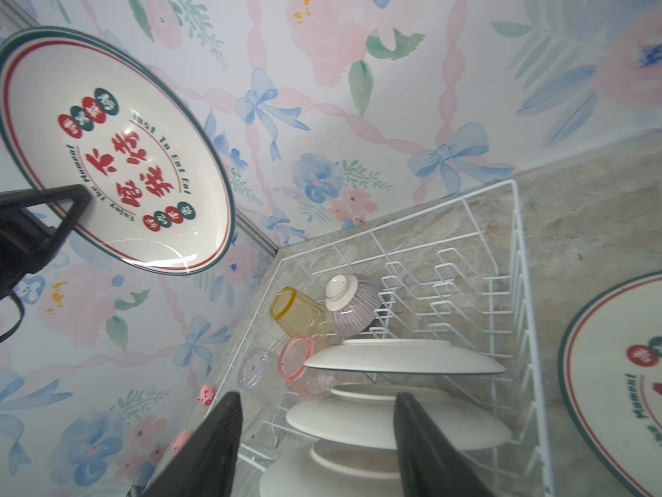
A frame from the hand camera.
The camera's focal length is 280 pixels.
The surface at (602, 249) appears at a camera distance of 33.0 cm.
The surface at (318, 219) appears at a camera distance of 82.2 cm.
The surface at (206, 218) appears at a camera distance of 24.7 cm.
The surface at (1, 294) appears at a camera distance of 22.8 cm.
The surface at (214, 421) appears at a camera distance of 7.6 cm.
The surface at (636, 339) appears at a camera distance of 25.8 cm.
